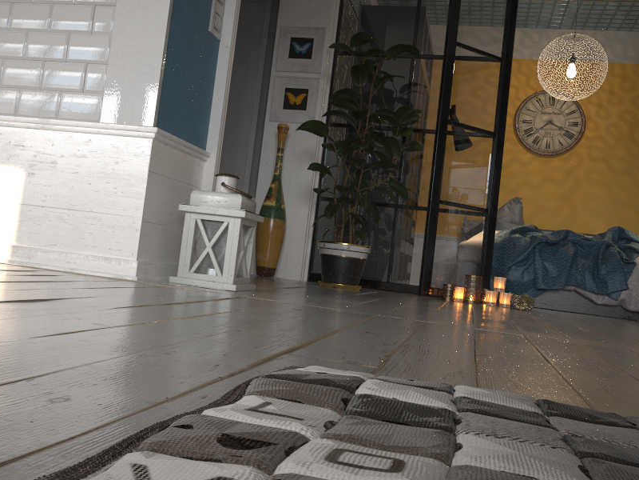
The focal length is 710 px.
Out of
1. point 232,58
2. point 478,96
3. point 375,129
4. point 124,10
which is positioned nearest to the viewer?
point 124,10

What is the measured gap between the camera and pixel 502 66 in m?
5.14

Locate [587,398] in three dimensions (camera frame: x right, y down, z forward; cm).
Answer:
(41, 24, 110)

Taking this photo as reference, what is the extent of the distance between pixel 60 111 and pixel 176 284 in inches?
33.0

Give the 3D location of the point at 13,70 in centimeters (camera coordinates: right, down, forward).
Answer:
(-126, -69, 284)

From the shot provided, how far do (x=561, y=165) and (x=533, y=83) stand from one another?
0.94 meters

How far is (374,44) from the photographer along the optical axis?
541cm

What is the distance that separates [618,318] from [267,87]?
329 cm

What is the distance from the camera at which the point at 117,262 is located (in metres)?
2.71

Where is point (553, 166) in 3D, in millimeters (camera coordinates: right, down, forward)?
(2505, -796, 7647)

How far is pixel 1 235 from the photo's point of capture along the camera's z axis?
9.29 feet

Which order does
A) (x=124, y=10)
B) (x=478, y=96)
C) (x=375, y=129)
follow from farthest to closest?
(x=375, y=129) > (x=478, y=96) > (x=124, y=10)

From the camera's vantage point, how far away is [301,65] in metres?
5.35

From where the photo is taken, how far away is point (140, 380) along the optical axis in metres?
0.82

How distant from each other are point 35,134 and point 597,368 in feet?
7.47

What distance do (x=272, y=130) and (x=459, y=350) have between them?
13.1 ft

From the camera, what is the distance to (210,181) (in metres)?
3.25

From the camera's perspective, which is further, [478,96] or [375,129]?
[375,129]

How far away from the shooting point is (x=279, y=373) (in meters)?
0.81

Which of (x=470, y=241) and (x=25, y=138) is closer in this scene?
(x=25, y=138)

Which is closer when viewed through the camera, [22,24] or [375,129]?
[22,24]

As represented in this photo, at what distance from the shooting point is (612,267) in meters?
5.34

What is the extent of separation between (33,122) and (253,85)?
10.4 feet
